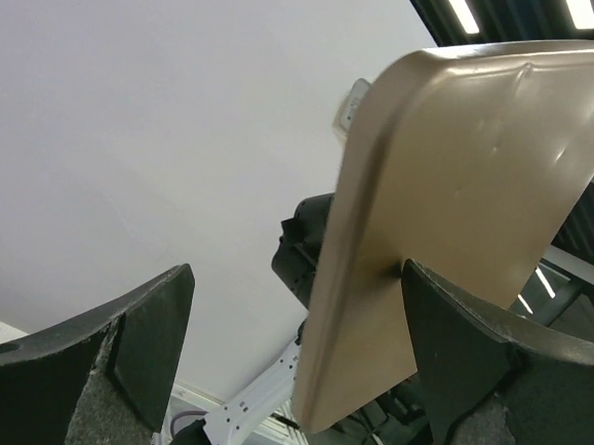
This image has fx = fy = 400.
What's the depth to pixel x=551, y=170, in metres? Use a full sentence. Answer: The distance between the lens and pixel x=551, y=170 is 0.186m.
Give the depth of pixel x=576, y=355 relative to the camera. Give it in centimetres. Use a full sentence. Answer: Pixel x=576, y=355 appears at a camera distance of 6.9cm.
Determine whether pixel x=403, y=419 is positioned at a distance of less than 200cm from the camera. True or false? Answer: false
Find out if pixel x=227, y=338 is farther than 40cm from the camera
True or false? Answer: true
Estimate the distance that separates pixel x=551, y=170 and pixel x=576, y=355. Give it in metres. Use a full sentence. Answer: Measured in 3D, the distance from pixel x=551, y=170 to pixel x=576, y=355 is 0.145m.
